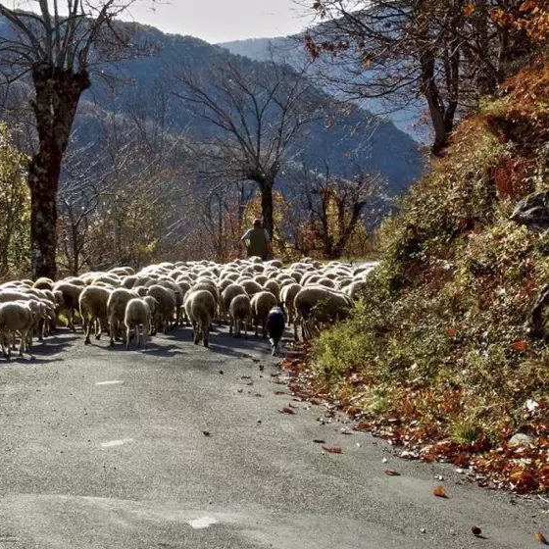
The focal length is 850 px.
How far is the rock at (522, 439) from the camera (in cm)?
799.6
